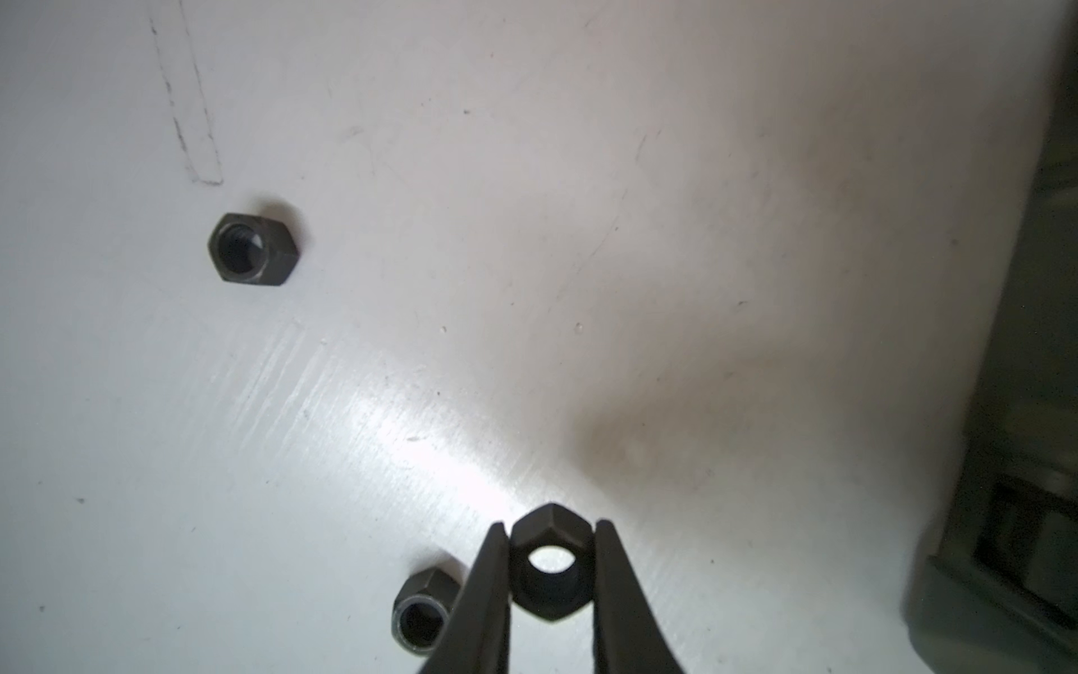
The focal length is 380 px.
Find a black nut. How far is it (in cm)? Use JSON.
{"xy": [252, 246], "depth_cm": 12.7}
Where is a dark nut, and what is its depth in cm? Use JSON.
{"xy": [428, 593], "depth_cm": 12.3}
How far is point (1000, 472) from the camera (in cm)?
11.0
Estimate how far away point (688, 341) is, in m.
0.126
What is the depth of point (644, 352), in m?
0.127
